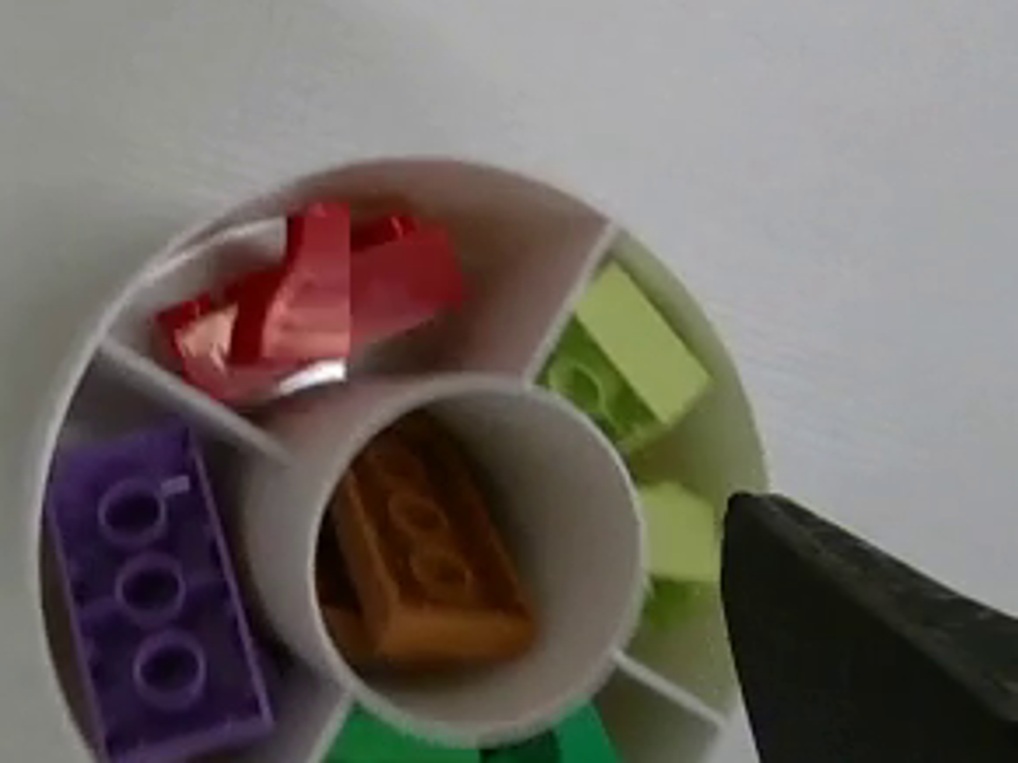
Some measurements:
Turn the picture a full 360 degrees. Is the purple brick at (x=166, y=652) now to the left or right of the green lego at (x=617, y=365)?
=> Left.
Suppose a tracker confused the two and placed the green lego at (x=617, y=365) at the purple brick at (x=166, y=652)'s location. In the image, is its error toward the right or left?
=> Left.
